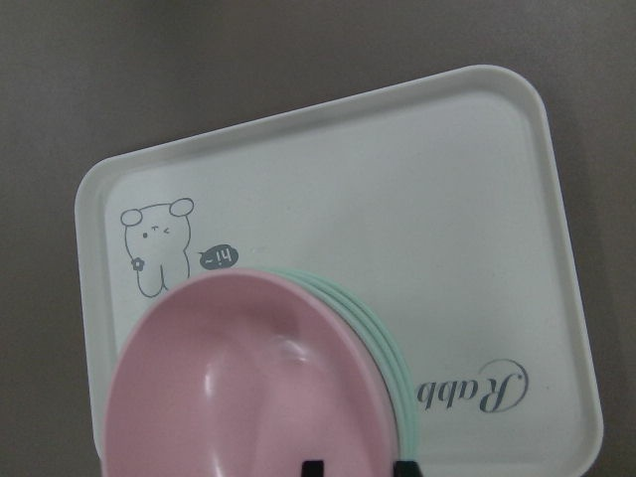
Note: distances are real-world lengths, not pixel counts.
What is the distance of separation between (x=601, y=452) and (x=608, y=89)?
0.186m

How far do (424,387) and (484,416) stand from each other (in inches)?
1.33

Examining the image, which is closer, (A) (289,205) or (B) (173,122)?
(A) (289,205)

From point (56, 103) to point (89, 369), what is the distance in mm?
201

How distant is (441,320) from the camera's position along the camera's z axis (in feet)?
0.836

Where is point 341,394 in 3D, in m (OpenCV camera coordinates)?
(0.011, 0.077, 0.226)

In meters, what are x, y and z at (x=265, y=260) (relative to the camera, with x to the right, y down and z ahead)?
(-0.034, 0.015, 0.290)

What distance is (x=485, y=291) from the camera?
0.817 ft

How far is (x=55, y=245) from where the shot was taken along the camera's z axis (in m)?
0.344

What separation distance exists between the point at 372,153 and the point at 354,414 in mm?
145

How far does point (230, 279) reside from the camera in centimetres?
21.1

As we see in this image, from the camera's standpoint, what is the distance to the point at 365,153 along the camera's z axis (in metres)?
0.274

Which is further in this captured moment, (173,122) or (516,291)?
(173,122)

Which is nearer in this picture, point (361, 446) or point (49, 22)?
point (361, 446)

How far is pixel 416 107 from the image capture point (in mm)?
266

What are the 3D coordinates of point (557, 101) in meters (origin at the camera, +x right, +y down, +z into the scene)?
(0.128, -0.072, 0.245)

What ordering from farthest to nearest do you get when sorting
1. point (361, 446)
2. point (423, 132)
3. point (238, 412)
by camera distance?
point (423, 132)
point (238, 412)
point (361, 446)

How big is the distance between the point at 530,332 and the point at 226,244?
0.611ft

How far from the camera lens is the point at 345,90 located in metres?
0.282

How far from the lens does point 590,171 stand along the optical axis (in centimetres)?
23.9

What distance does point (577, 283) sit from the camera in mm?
234

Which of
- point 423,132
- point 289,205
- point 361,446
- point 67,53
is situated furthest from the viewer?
point 67,53

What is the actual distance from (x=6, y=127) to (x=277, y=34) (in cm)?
23.8
